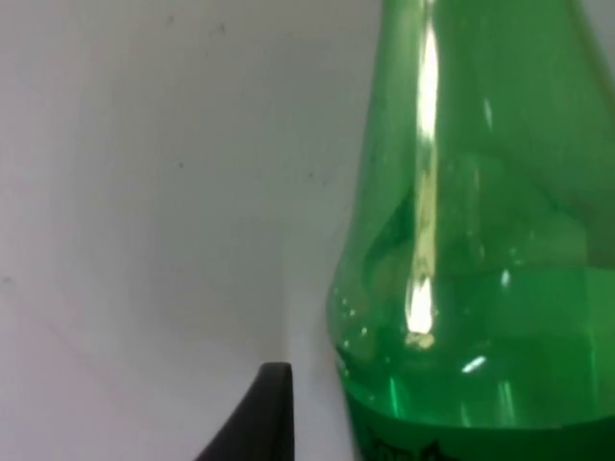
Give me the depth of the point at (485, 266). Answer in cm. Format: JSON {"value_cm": 13.1}
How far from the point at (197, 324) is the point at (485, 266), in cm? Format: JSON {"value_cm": 6.6}
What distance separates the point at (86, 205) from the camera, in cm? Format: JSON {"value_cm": 12.6}
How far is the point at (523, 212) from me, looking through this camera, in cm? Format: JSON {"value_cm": 12.8}
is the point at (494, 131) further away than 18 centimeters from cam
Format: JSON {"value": false}
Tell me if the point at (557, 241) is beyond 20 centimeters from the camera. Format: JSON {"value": false}
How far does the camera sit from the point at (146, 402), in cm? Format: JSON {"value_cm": 13.7}
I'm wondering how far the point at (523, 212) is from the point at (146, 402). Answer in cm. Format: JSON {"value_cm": 9.5}
